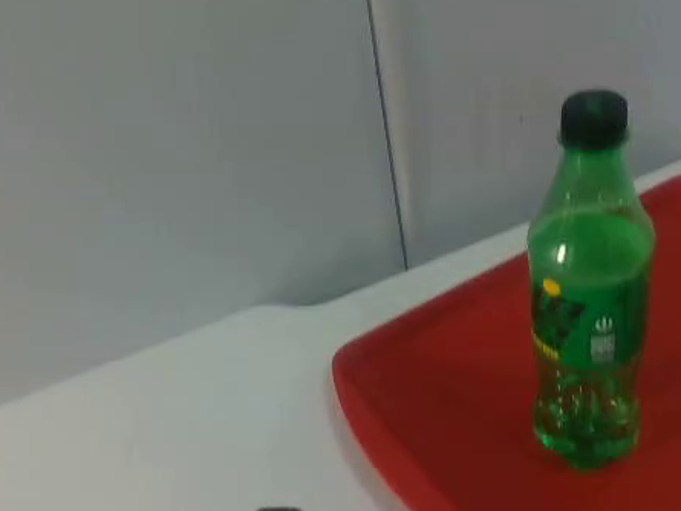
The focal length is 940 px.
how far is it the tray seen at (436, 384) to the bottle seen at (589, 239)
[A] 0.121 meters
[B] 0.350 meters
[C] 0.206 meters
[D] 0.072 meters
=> [C] 0.206 meters
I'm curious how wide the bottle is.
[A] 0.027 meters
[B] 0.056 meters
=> [B] 0.056 meters
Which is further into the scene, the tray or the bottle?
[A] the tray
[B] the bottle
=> [A] the tray
